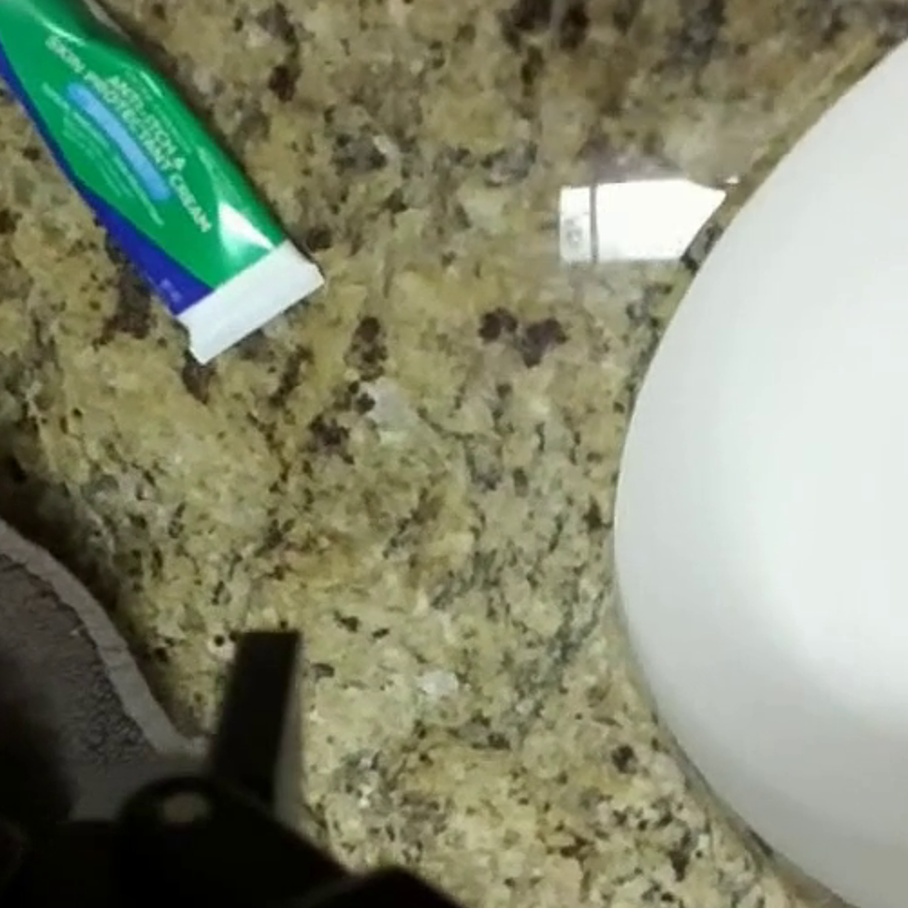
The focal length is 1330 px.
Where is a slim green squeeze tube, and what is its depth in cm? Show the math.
Position in the image: (164, 187)
Edges: (44, 140), (147, 66)
Size in the image = sqrt((147 - 44)^2 + (140 - 66)^2) = 127 px
True size ≈ 3.0 cm
Distance from the camera = focal length * true size / size in the image = 1330 * 3.0 / 127 = 31.4 cm
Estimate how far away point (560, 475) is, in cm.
34.1
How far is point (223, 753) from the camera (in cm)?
12.7
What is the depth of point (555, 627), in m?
0.364
